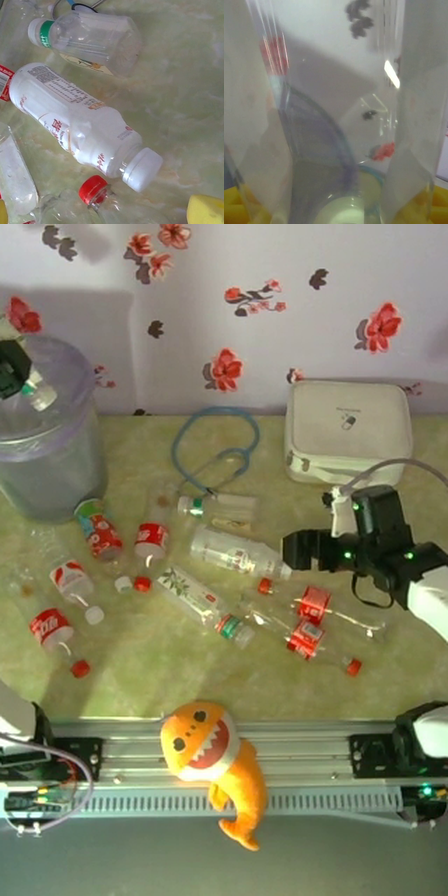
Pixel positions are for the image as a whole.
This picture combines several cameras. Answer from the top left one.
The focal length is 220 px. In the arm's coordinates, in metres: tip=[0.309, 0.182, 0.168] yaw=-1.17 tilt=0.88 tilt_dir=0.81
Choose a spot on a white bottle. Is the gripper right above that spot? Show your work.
White bottle: pixel (73, 118)
Going straight down, the gripper lands at: (162, 202)
Gap right in the image ~ -0.063 m
Gap up in the image ~ 0.081 m
Image right, in the arm's axes = (cos(yaw), sin(yaw)) = (cos(-1.17), sin(-1.17)) = (0.390, -0.921)
Image up, in the arm's axes = (-sin(yaw), cos(yaw)) = (0.921, 0.390)
Move = gap right * image right + gap up * image up = -0.063 * (0.390, -0.921) + 0.081 * (0.921, 0.390) = (0.050, 0.090) m
New position = tip + move = (0.309, 0.182) + (0.050, 0.090) = (0.359, 0.272) m
Length of the move = sqrt(0.050**2 + 0.090**2) = 0.103 m
Lined up (within 0.02 m)? 0.103 >= 0.02, so no
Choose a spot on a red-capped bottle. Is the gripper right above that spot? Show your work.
Red-capped bottle: pixel (93, 190)
Going straight down, the gripper lands at: (162, 202)
Gap right in the image ~ -0.056 m
Gap up in the image ~ 0.013 m
Image right, in the arm's axes = (cos(yaw), sin(yaw)) = (cos(-1.17), sin(-1.17)) = (0.390, -0.921)
Image up, in the arm's axes = (-sin(yaw), cos(yaw)) = (0.921, 0.390)
Move = gap right * image right + gap up * image up = -0.056 * (0.390, -0.921) + 0.013 * (0.921, 0.390) = (-0.010, 0.057) m
New position = tip + move = (0.309, 0.182) + (-0.010, 0.057) = (0.299, 0.239) m
Length of the move = sqrt((-0.010)**2 + 0.057**2) = 0.058 m
Lined up (within 0.02 m)? 0.058 >= 0.02, so no
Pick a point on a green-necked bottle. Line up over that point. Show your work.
Green-necked bottle: pixel (91, 39)
Going straight down, the gripper lands at: (162, 202)
Gap right in the image ~ -0.048 m
Gap up in the image ~ 0.180 m
Image right, in the arm's axes = (cos(yaw), sin(yaw)) = (cos(-1.17), sin(-1.17)) = (0.390, -0.921)
Image up, in the arm's axes = (-sin(yaw), cos(yaw)) = (0.921, 0.390)
Move = gap right * image right + gap up * image up = -0.048 * (0.390, -0.921) + 0.180 * (0.921, 0.390) = (0.147, 0.114) m
New position = tip + move = (0.309, 0.182) + (0.147, 0.114) = (0.456, 0.296) m
Length of the move = sqrt(0.147**2 + 0.114**2) = 0.186 m
Lined up before moving (within 0.02 m)? 0.186 >= 0.02, so no
